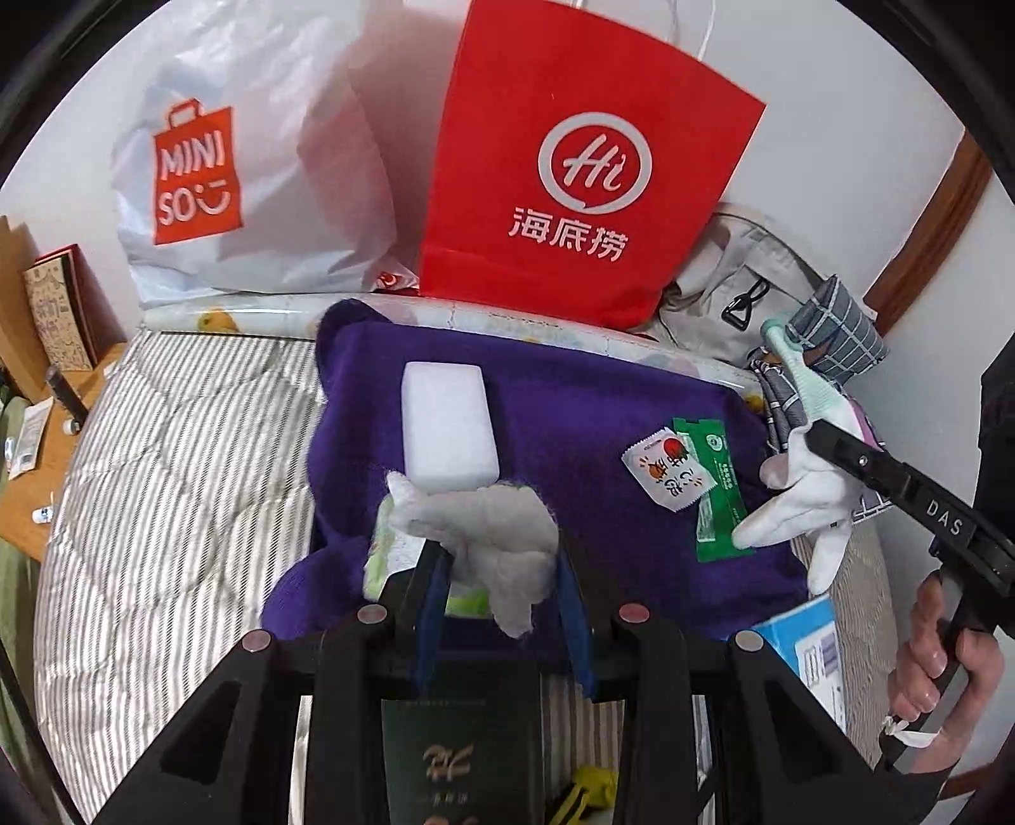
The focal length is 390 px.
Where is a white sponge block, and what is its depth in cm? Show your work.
Location: (449, 445)
Edges: (402, 428), (490, 422)
Span in pixels = √((490 − 402)² + (428 − 422)²) = 88 px
Physical span ≈ 5.2 cm
Distance from the camera = focal length × physical span ÷ span in pixels = 390 × 5.2 ÷ 88 = 23.0 cm
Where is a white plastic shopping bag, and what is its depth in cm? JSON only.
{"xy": [252, 181], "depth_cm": 16.2}
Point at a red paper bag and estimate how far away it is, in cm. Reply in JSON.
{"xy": [590, 147], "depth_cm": 21.2}
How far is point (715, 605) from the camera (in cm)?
23.2
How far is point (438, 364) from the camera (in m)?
0.242
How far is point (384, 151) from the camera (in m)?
0.245
